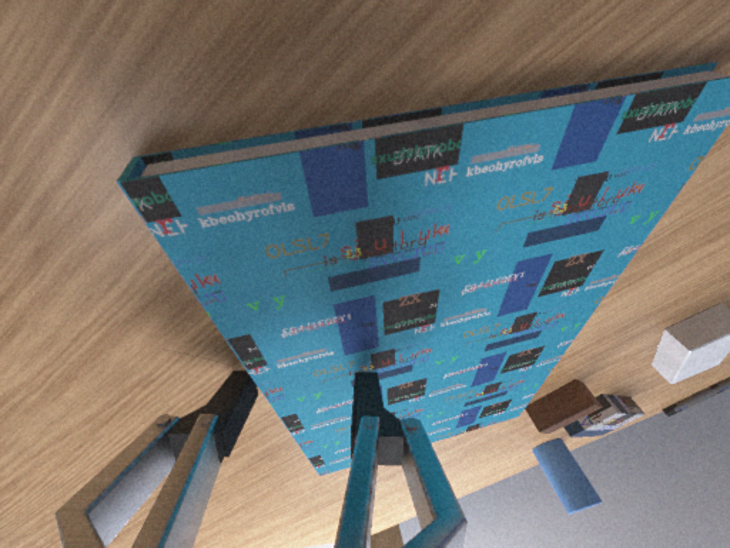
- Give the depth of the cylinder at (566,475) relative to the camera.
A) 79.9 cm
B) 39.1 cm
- B
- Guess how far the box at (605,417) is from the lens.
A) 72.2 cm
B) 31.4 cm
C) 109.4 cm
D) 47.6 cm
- B
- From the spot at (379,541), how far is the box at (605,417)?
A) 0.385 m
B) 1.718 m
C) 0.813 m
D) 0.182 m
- B
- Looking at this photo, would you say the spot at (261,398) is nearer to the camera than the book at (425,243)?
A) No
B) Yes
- A
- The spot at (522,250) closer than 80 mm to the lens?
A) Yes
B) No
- B
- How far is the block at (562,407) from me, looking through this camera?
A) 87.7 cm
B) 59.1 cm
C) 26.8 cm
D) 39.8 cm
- C
